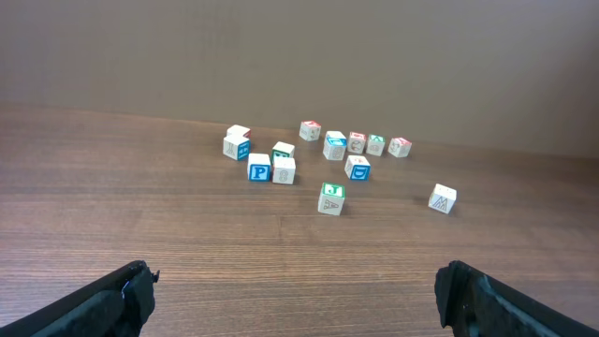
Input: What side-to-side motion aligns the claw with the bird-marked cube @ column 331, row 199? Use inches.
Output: right by 1.6
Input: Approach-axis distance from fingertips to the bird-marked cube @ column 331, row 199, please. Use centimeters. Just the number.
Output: 26.9
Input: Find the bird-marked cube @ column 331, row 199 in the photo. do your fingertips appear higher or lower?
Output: lower
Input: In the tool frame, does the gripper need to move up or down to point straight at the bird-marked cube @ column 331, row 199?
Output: down
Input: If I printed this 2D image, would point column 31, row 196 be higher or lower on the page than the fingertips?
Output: higher
